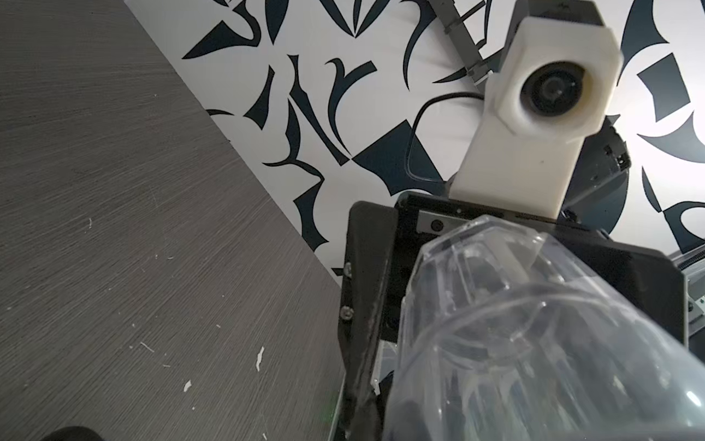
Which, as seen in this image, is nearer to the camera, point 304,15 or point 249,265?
point 249,265

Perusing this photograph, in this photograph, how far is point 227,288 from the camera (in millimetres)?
536

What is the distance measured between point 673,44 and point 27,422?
99.0 cm

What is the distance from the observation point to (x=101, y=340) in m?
0.370

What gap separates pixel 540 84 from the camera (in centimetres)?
11.6

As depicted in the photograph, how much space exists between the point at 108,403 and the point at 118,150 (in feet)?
0.979

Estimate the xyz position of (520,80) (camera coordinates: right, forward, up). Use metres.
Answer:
(0.055, 0.115, 0.043)

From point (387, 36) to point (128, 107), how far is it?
17.50 inches

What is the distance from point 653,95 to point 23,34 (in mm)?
982

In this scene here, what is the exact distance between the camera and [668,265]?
0.129 m

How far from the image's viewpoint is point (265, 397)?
495 mm

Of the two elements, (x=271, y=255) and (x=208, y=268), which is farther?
(x=271, y=255)

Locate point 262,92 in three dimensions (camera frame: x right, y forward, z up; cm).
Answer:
(-17.4, 74.9, 24.0)

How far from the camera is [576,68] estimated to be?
109 millimetres

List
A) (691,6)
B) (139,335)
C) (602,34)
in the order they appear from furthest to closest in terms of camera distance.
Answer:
(691,6)
(139,335)
(602,34)

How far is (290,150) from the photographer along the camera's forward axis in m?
0.783

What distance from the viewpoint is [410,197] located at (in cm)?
16.7

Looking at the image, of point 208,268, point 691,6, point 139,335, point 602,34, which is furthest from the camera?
point 691,6

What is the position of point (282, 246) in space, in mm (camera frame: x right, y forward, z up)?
(-130, 711, -47)

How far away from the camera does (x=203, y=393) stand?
427 mm

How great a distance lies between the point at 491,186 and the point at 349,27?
627mm

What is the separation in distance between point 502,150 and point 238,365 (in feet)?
1.466

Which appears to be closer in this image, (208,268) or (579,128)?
(579,128)
